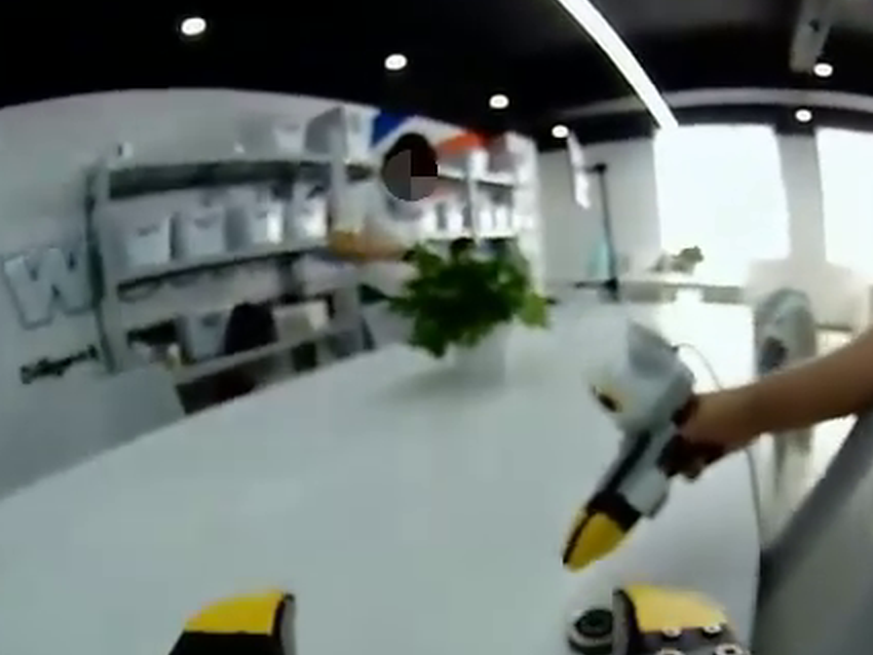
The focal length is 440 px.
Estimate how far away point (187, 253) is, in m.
1.779
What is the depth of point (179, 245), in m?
1.766
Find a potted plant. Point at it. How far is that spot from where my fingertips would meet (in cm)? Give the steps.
Where the fingertips would meet: at (456, 595), depth ≈ 11.6 cm
Potted plant: at (465, 296), depth ≈ 89.8 cm
Ahead = object depth − fingertip depth = 89.8 − 11.6 = 78.2 cm
Right of the fingertips ≈ 4.0 cm
Down from the fingertips ≈ -25.4 cm
Total distance = √(ahead² + right² + down²) = √(78.2² + 4.0² + (-25.4)²) = 82.3 cm
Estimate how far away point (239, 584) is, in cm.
39.2
